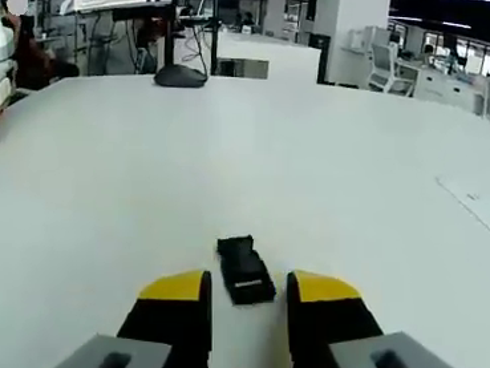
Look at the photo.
> Please work out how wide the small black buckle is. Measure in millimeters. Answer in JSON.
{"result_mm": 20}
> Tell me the distance from the camera to the white table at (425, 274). Measure in millimeters. Answer in JSON.
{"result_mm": 138}
